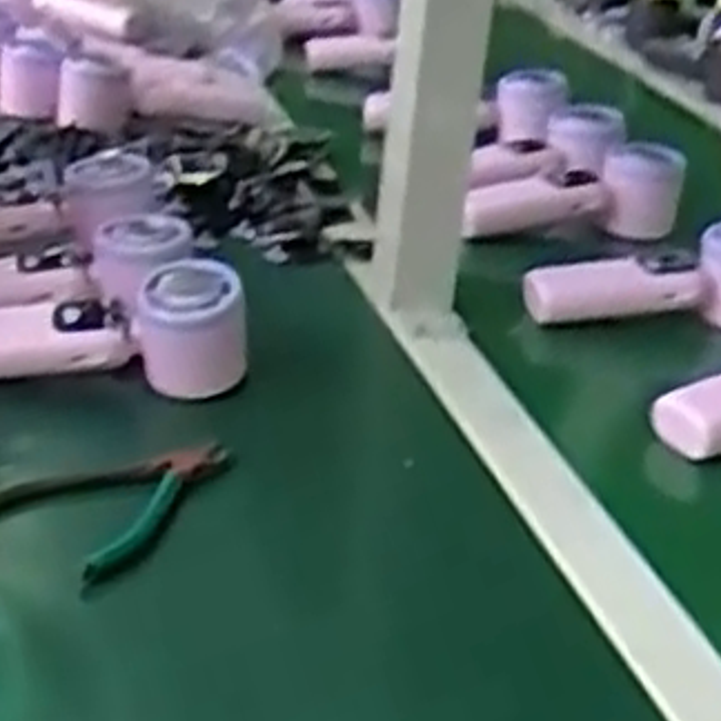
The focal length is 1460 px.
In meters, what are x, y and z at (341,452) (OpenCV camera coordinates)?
(-0.010, 0.046, 0.727)

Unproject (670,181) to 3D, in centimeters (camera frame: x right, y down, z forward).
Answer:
(21.7, -12.6, 104.5)

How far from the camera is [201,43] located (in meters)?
1.36

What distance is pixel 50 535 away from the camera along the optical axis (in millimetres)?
649

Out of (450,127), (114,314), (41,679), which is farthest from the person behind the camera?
(450,127)

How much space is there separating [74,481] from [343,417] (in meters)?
0.14

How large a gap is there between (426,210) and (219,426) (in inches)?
8.21

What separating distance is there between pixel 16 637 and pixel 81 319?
23.5 cm

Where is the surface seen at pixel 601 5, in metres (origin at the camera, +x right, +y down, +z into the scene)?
(0.271, -0.400, 1.681)

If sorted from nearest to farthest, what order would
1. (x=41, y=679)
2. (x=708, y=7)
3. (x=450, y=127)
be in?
(x=41, y=679)
(x=450, y=127)
(x=708, y=7)

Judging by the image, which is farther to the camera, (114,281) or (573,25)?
(573,25)

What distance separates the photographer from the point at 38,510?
66.6cm

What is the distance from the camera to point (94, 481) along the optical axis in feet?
2.26

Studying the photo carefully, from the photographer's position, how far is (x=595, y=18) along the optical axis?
5.441 feet

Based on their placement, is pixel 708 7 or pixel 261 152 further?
pixel 708 7

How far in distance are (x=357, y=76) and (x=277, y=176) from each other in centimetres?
46.0

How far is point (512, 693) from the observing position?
2.150ft

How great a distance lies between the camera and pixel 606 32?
64.50 inches

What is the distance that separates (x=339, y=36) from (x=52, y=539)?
90.4 cm

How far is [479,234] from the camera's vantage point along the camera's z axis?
1.04 meters

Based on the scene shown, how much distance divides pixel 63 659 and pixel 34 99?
76.8 centimetres

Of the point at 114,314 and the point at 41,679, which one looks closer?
the point at 41,679

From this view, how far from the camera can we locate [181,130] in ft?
3.78
